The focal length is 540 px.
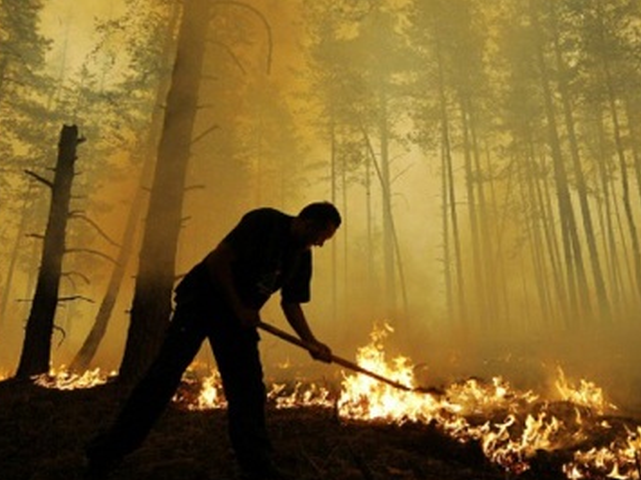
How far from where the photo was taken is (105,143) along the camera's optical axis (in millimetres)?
32962

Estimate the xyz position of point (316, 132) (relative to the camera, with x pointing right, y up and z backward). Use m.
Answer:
(0.02, 5.74, -28.94)

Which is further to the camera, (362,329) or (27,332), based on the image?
(362,329)

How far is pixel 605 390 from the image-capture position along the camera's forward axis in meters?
9.95

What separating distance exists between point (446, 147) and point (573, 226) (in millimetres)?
7362

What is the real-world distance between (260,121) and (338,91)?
14.9ft

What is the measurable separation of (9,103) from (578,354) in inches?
927

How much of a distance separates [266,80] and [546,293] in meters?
20.9

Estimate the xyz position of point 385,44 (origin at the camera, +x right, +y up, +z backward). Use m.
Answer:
(3.19, 9.37, -25.08)

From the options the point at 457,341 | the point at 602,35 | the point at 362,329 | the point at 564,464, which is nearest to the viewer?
the point at 564,464

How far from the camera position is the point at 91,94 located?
96.6ft

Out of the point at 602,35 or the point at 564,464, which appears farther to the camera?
the point at 602,35

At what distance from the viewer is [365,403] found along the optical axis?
21.6 feet

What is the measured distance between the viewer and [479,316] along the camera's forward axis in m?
28.1

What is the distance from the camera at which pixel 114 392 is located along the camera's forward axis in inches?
288

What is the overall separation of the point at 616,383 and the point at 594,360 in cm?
459

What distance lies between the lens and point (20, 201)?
3610 centimetres

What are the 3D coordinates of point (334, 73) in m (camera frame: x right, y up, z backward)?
(0.81, 7.75, -24.86)

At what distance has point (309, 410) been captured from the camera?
21.9 feet

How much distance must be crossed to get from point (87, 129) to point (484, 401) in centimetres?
2984

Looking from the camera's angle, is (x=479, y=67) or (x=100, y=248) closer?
(x=479, y=67)

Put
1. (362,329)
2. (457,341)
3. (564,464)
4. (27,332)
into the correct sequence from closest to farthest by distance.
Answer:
(564,464)
(27,332)
(457,341)
(362,329)

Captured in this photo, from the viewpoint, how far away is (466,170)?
81.3 feet
